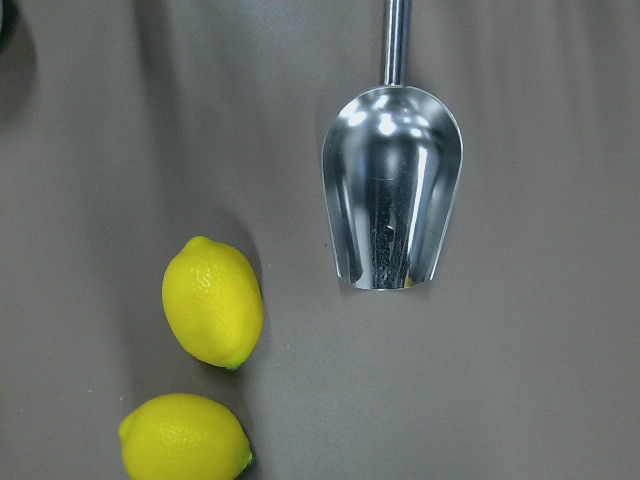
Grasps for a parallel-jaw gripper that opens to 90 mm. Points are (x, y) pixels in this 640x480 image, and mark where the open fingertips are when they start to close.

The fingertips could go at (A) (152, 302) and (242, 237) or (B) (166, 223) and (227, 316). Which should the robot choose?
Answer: A

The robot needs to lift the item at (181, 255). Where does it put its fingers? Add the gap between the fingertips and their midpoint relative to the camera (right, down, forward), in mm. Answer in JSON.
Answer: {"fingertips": [[184, 354], [246, 245]], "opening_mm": 88, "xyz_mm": [-74, 43, 324]}

